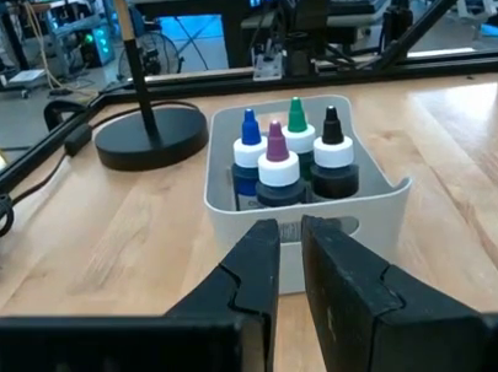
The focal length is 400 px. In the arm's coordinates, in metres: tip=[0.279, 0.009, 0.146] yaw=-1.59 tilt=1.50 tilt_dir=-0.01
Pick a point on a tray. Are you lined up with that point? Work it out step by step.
Tray: pixel (375, 198)
Where the gripper would land if lowered vertically: below the image
Offset right in the image ≈ 0.062 m
Offset up in the image ≈ 0.124 m
Image right, in the arm's axes = (cos(yaw), sin(yaw)) = (cos(-1.59), sin(-1.59)) = (-0.019, -1.000)
Image up, in the arm's axes = (-sin(yaw), cos(yaw)) = (1.000, -0.019)
Move = offset right × image right + offset up × image up = 0.062 × (-0.019, -1.000) + 0.124 × (1.000, -0.019) = (0.123, -0.064) m
New position = tip + move = (0.279, 0.009) + (0.123, -0.064) = (0.402, -0.055) m
Distance to move = √(0.123² + (-0.064)²) = 0.139 m
Lined up (within 0.02 m)? 0.139 ≥ 0.02, so no
